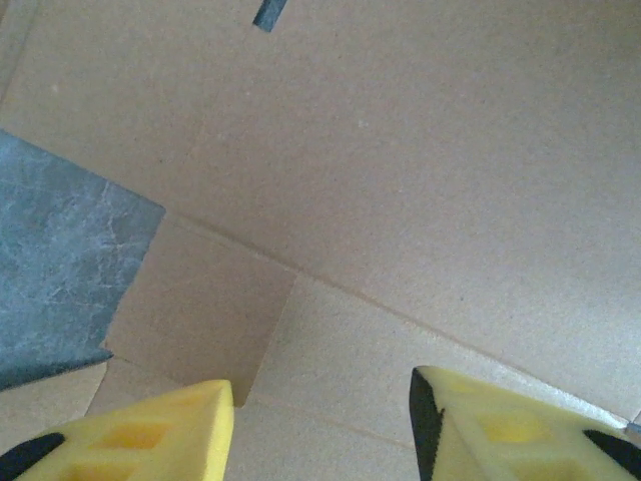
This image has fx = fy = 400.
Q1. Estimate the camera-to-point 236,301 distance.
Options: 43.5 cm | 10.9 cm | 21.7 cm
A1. 10.9 cm

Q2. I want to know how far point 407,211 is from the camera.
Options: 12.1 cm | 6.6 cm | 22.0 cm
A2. 12.1 cm

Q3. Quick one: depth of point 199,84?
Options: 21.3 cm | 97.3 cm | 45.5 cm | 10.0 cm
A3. 10.0 cm

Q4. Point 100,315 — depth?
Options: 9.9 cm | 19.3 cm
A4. 9.9 cm

